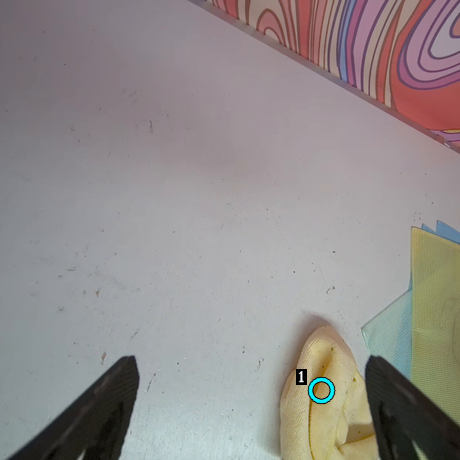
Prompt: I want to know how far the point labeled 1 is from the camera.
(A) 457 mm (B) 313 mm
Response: (B) 313 mm

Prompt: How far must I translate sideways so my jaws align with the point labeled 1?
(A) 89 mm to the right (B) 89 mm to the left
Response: (A) 89 mm to the right

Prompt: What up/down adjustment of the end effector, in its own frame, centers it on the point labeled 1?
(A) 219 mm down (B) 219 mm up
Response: (A) 219 mm down

